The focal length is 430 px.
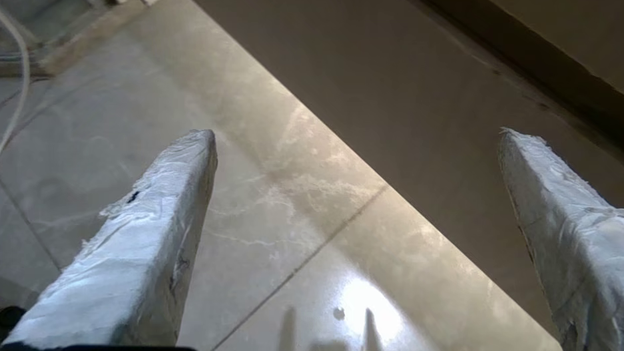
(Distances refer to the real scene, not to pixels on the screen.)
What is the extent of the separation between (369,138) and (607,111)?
0.766 ft

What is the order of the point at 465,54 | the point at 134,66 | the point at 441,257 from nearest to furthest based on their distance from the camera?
the point at 465,54 < the point at 441,257 < the point at 134,66

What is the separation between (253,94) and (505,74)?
0.590 metres

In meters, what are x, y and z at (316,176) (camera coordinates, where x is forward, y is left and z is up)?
(0.677, -0.009, -0.003)

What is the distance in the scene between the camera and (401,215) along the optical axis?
0.641 m

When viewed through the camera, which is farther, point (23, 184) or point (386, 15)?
point (23, 184)

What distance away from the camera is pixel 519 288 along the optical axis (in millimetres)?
362

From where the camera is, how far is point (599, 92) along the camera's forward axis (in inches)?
6.42

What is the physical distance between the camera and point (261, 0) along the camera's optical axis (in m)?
0.359

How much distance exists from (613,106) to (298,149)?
551mm

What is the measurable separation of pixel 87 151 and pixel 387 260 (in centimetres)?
53.4

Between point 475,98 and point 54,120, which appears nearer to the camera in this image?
point 475,98

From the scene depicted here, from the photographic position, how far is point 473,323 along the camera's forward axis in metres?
0.578

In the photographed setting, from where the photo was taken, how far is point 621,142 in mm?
176

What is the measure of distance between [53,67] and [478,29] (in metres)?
0.815

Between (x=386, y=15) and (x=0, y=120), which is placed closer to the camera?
(x=386, y=15)

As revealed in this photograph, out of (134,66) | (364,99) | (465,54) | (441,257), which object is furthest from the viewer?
(134,66)

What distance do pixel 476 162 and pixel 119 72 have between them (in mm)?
714

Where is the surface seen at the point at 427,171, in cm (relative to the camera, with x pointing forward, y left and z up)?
(33.7, -9.3, 0.3)

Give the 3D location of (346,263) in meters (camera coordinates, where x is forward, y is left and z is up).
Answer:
(0.626, -0.052, -0.129)

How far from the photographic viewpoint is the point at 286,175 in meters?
0.684

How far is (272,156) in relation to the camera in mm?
698

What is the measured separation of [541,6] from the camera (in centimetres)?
14.8
